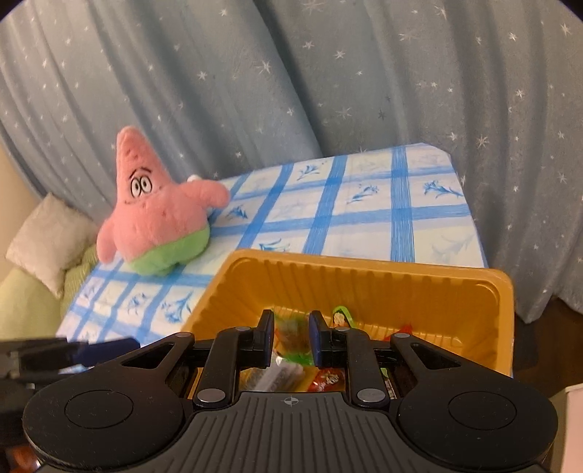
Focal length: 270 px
The spot at pixel (431, 284) closer than the spot at pixel (300, 26)?
1) No 2) Yes
Answer: 2)
The spot at pixel (68, 358) closer than the spot at pixel (426, 350)?
1) Yes 2) No
Answer: 2)
The spot at pixel (214, 164) closer than the spot at pixel (478, 74)?
1) No 2) Yes
Answer: 1)
distance camera the spot at pixel (141, 321)
1) 12.2 centimeters 2) 6.9 centimeters 3) 21.5 centimeters 4) 37.9 centimeters
Answer: 4)
How far does the spot at pixel (214, 164) sit from the spot at pixel (431, 284)?
1) 45.1 centimeters 2) 29.0 centimeters 3) 70.0 centimeters 4) 18.7 centimeters
Answer: 3)
If I drew a straight line from the spot at pixel (426, 350) to the spot at pixel (478, 74), how long would it be?
1) 32.3 centimeters 2) 58.7 centimeters
Answer: 2)
